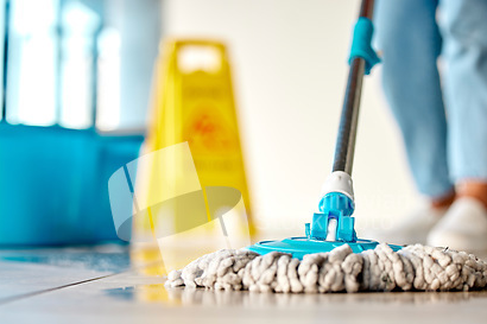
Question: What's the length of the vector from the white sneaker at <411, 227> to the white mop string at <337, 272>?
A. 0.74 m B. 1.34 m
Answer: A. 0.74 m

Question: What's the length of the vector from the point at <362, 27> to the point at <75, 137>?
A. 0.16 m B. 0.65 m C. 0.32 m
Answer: B. 0.65 m

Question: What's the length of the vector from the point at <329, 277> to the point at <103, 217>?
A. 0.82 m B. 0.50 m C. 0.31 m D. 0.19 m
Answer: A. 0.82 m

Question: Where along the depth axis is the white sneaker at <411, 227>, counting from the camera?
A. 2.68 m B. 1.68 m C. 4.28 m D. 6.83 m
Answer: B. 1.68 m

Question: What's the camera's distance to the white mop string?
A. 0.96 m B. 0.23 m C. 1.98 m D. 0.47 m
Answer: A. 0.96 m

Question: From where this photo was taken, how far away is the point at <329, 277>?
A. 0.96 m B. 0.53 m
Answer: A. 0.96 m

